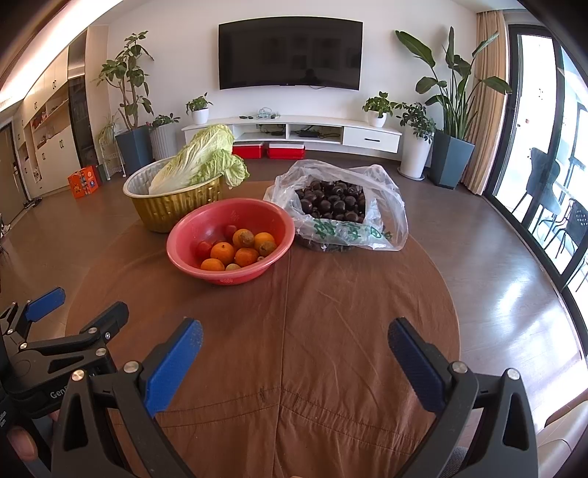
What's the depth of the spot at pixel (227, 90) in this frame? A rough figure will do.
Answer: The spot at pixel (227, 90) sits about 172 centimeters away.
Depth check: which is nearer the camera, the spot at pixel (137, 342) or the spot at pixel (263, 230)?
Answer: The spot at pixel (137, 342) is the nearer one.
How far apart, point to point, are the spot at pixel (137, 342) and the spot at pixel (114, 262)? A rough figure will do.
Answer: Estimated: 21 centimeters.
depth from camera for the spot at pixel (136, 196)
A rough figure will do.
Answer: Roughly 33 centimeters from the viewpoint.
